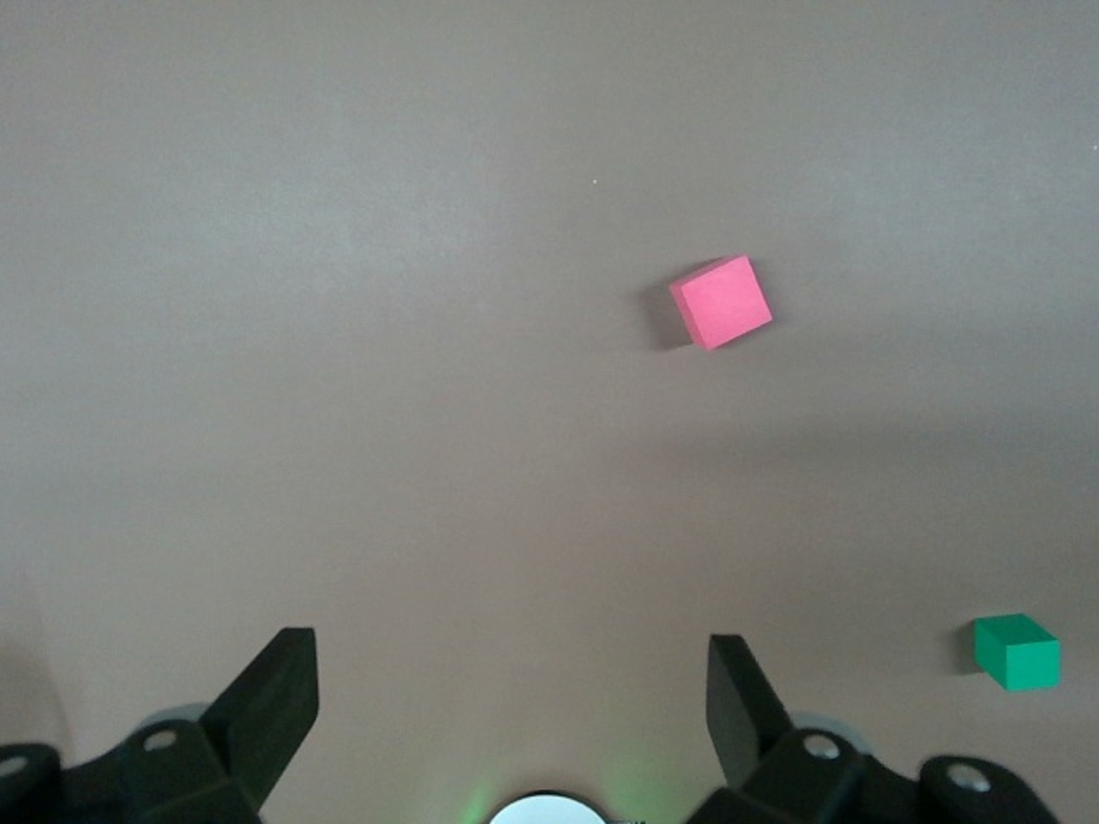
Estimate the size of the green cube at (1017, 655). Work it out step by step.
True span ≈ 7.0 cm
Edges: (1014, 615), (1020, 689)
Apparent span = √((1020 − 1014)² + (689 − 615)²) = 74 px
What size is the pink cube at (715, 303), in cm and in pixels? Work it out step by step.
True span ≈ 6.5 cm
Edges: (684, 318), (758, 285)
Apparent span = √((758 − 684)² + (318 − 285)²) = 81 px
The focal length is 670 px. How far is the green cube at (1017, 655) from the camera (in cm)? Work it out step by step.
Depth = focal length × true span ÷ apparent span = 670 × 7.0 ÷ 74 = 63.4 cm
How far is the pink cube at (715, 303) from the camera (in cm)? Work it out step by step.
Depth = focal length × true span ÷ apparent span = 670 × 6.5 ÷ 81 = 53.8 cm
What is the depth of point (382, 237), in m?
0.601
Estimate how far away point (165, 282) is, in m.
0.614
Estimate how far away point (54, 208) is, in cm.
60.2
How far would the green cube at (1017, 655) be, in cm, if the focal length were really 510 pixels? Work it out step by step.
Depth = focal length × true span ÷ apparent span = 510 × 7.0 ÷ 74 = 48.2 cm
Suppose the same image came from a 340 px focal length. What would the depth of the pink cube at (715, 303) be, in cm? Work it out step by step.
Depth = focal length × true span ÷ apparent span = 340 × 6.5 ÷ 81 = 27.3 cm
